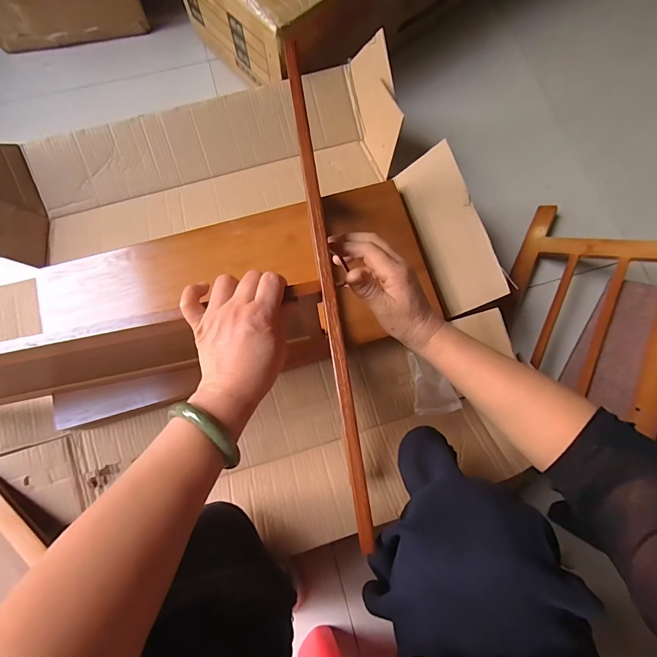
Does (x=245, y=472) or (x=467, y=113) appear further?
(x=467, y=113)

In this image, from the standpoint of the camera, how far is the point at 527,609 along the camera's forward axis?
0.219 m

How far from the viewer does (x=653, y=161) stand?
1.117m

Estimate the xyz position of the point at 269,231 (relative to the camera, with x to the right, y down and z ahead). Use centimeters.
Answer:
(-10.4, -17.0, 65.0)

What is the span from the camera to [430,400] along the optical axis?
0.643m

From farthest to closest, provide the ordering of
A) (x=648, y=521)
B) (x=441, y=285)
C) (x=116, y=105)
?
1. (x=116, y=105)
2. (x=441, y=285)
3. (x=648, y=521)

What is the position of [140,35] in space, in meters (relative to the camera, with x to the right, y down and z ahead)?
(-0.509, -0.791, 1.005)

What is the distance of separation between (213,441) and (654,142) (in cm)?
149.1

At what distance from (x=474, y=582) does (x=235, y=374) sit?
8.61 inches

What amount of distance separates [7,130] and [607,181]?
6.008ft

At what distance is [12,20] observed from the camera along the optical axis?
0.912 m

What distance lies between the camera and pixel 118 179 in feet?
2.508

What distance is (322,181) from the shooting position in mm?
758

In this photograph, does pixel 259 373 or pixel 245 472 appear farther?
pixel 245 472

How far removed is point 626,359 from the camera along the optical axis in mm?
618

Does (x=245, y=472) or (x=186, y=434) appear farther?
(x=245, y=472)

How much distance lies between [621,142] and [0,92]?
6.219 ft

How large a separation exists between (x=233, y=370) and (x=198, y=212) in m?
0.533

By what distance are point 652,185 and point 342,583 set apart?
1379mm

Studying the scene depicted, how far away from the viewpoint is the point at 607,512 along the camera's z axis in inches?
11.50

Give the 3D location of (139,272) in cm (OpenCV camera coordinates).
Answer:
(-32.9, -9.7, 64.8)

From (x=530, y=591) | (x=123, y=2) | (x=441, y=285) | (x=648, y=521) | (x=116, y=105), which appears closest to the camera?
(x=530, y=591)

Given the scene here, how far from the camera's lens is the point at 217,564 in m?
0.488
